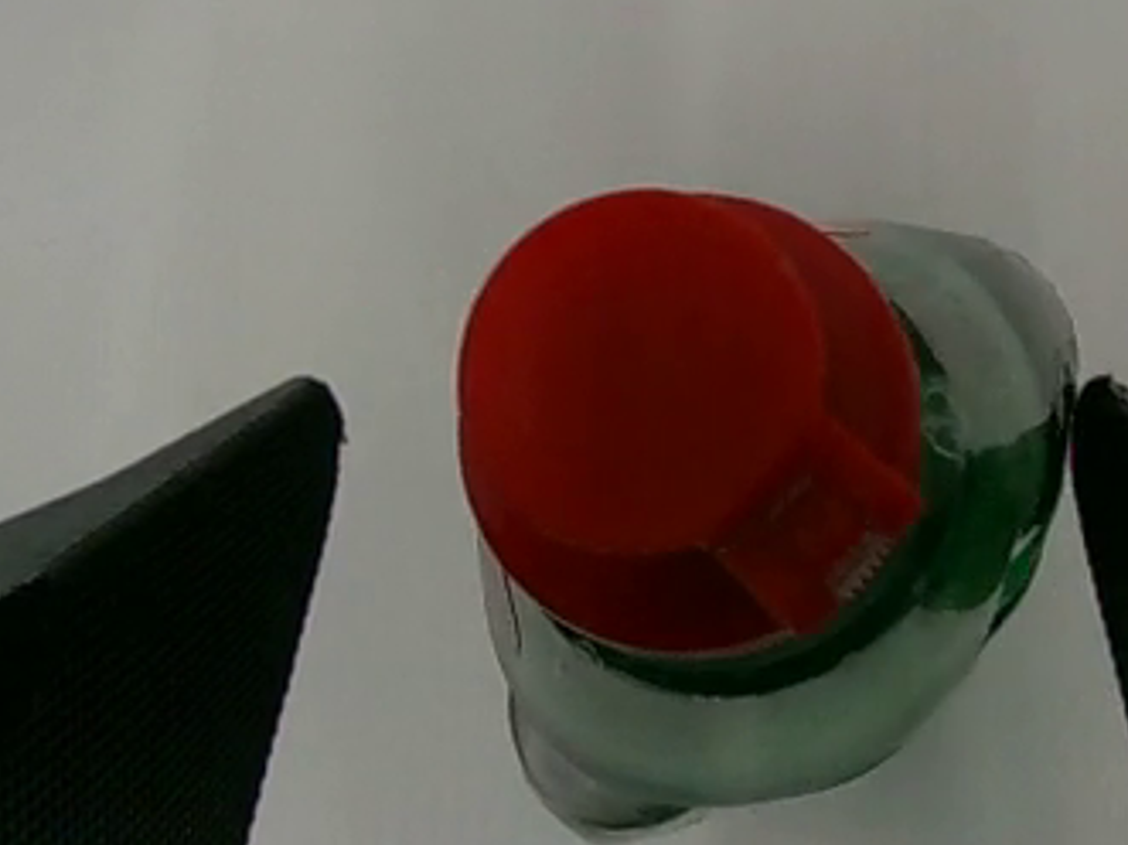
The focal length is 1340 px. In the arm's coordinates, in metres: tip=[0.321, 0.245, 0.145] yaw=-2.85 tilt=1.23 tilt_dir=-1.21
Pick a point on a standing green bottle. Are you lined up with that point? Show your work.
Standing green bottle: at (754, 492)
Spot straight below the gripper: (706, 412)
Gap right in the picture: about 0.017 m
Gap up in the picture: about -0.020 m
Picture right, in the arm's axes = (cos(yaw), sin(yaw)) = (cos(-2.85), sin(-2.85)) = (-0.958, -0.287)
Picture up, in the arm's axes = (-sin(yaw), cos(yaw)) = (0.287, -0.958)
Move = gap right * picture right + gap up * picture up = 0.017 * (-0.958, -0.287) + (-0.020) * (0.287, -0.958) = (-0.022, 0.014) m
New position = tip + move = (0.321, 0.245) + (-0.022, 0.014) = (0.299, 0.259) m
Distance to move = sqrt((-0.022)^2 + 0.014^2) = 0.026 m
Lined up (within 0.02 m)? 0.026 >= 0.02, so no
